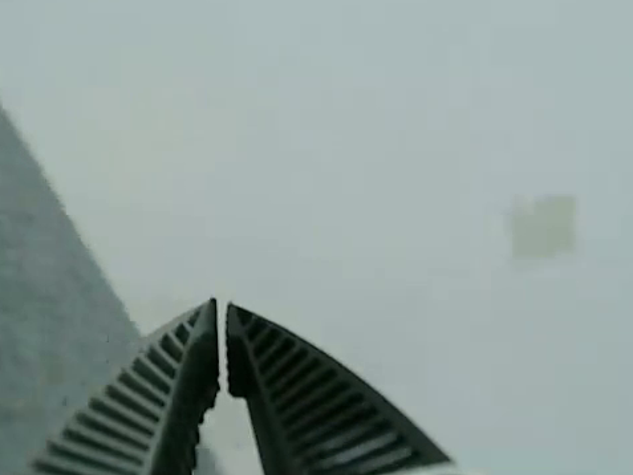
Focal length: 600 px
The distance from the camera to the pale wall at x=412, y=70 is 42 centimeters.
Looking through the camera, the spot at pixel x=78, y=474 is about 8 centimeters away.
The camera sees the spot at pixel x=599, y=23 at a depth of 42 centimeters.
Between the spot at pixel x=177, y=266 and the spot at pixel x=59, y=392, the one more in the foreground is the spot at pixel x=59, y=392.
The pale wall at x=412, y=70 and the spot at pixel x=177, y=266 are 23 centimeters apart.
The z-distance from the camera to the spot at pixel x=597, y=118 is 45 centimeters.
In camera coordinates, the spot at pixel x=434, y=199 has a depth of 46 centimeters.
